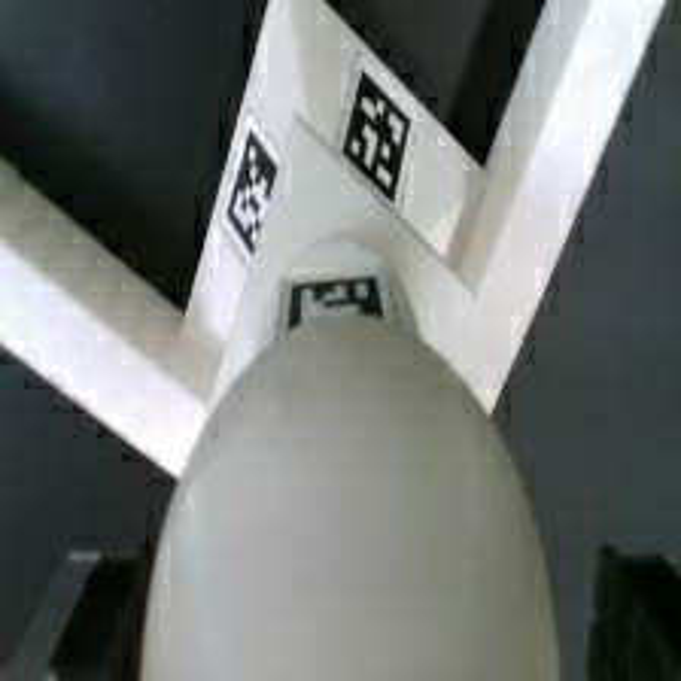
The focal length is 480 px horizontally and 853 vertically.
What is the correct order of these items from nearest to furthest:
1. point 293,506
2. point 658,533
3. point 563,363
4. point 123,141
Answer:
1. point 293,506
2. point 123,141
3. point 563,363
4. point 658,533

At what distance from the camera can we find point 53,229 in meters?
0.175

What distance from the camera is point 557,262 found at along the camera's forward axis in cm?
19.8

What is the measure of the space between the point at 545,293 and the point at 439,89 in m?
0.067

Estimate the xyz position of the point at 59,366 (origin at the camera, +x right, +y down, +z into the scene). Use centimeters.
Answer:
(-9.8, 0.6, 16.5)

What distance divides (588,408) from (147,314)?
0.186 meters

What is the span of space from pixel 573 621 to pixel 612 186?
123 mm

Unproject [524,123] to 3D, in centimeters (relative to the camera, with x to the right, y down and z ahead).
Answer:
(6.2, -4.1, 16.7)

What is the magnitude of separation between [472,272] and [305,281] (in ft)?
0.262

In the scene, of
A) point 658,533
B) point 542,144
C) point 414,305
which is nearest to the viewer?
point 414,305

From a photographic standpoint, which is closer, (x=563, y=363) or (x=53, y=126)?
(x=53, y=126)

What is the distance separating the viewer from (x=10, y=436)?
202 mm

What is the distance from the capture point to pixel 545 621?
0.211 ft

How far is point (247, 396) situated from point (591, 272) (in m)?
0.179

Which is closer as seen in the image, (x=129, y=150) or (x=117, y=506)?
(x=129, y=150)

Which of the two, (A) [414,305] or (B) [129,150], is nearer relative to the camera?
(A) [414,305]

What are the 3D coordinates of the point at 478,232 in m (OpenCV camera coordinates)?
(0.049, -0.021, 0.177)

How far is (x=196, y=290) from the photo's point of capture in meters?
0.184

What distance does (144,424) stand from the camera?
17.1 centimetres

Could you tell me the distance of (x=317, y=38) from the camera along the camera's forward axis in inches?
6.36

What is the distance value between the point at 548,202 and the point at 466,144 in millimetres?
37

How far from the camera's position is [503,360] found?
0.565ft

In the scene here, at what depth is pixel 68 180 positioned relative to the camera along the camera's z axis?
18.1cm
